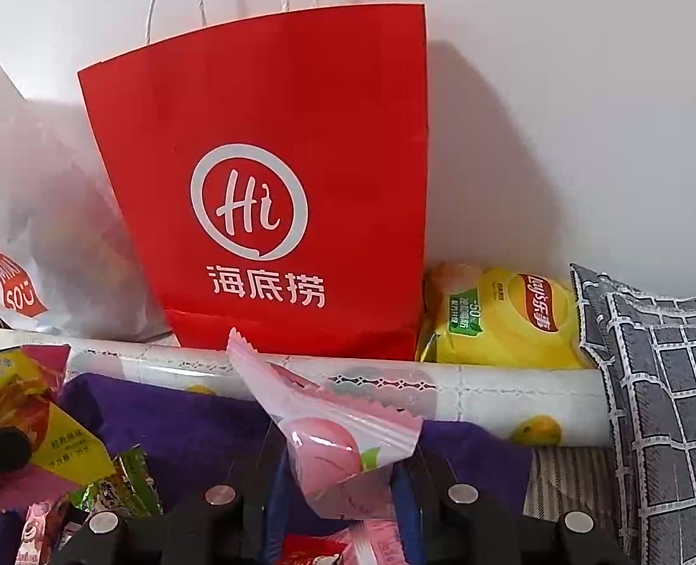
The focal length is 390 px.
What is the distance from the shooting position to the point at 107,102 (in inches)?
8.07

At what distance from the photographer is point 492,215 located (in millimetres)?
332

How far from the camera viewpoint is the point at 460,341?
0.946 feet

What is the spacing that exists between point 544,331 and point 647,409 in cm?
12.2

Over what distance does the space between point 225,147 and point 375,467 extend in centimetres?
19.8

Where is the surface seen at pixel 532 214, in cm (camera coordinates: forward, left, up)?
(32.2, -16.6, 6.4)

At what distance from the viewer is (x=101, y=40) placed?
0.875 feet

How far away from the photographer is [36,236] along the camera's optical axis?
255 millimetres

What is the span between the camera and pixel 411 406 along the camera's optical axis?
246mm

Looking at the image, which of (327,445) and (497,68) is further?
(497,68)

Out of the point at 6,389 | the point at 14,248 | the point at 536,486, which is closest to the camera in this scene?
the point at 6,389

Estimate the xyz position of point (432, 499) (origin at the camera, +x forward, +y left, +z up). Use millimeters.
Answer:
(73, -19, -46)

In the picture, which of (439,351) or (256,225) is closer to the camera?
(256,225)

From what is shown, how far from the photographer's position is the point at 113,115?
211 mm

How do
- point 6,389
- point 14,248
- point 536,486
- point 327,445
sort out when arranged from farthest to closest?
point 14,248
point 536,486
point 6,389
point 327,445

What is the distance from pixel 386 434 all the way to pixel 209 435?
220mm

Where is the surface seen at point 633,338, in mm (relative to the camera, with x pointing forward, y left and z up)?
(210, -193, -32)

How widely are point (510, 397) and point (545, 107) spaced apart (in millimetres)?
225

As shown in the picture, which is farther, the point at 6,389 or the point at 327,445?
the point at 6,389

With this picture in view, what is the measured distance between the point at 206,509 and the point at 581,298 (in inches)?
13.60

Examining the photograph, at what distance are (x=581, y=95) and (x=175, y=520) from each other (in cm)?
35.0

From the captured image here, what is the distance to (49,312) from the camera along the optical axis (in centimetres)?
30.0

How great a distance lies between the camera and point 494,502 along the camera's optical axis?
2.77 inches
